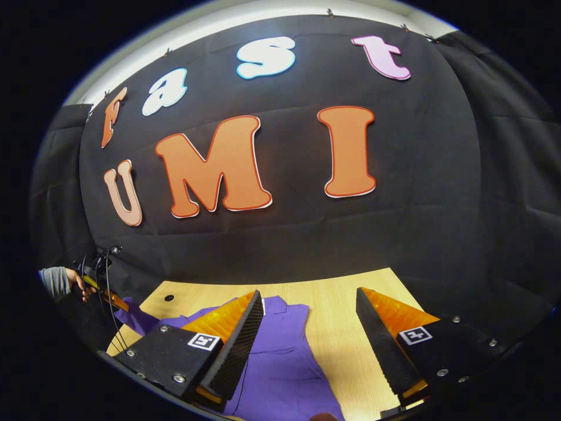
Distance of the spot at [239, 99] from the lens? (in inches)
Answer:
approximately 17.4 in
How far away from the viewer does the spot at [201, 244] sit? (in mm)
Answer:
approximately 640 mm
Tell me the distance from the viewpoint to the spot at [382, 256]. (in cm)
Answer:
approximately 63.5 cm
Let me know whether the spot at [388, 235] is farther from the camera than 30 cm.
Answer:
yep
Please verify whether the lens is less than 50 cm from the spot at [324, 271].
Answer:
nope
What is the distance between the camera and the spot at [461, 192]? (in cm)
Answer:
approximately 47.6 cm
